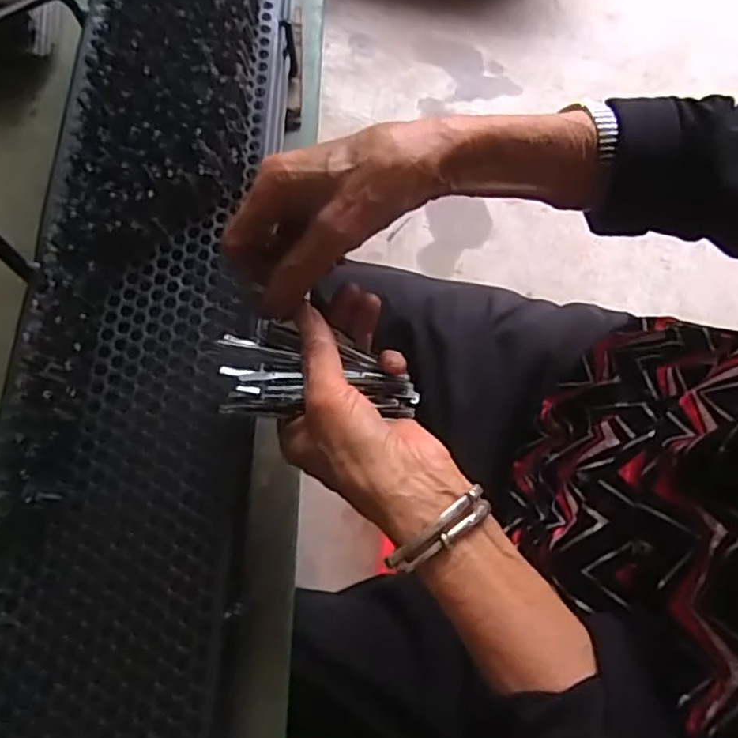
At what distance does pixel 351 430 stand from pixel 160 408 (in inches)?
5.68

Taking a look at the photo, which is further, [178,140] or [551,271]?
[551,271]

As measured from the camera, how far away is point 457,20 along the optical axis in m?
1.389

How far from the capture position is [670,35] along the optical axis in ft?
4.370

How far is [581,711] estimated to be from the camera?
28.1 centimetres

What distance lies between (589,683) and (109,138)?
43.4cm

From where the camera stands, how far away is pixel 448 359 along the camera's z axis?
1.751 feet

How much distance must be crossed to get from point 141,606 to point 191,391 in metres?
0.125

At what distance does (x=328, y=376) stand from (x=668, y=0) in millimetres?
1523

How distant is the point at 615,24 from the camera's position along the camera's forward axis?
53.35 inches

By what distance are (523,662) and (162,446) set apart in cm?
23.9

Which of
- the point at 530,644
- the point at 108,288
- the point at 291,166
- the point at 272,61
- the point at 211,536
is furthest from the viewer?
the point at 272,61

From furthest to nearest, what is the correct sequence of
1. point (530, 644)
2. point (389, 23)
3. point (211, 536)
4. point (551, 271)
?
point (389, 23) → point (551, 271) → point (211, 536) → point (530, 644)

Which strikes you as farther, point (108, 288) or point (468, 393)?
point (468, 393)

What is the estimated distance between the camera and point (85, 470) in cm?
39.2

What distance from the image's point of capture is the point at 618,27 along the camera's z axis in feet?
4.448

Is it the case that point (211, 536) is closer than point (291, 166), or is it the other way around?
point (291, 166)

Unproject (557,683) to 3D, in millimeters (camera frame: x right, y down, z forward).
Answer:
(88, 144, 288)

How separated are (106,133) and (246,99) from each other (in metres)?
0.098

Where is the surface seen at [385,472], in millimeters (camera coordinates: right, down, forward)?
(10, 49, 310)

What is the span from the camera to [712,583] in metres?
0.276

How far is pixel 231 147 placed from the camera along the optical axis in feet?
1.455

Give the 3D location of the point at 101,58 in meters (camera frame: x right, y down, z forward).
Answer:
(-0.187, -0.222, 0.460)
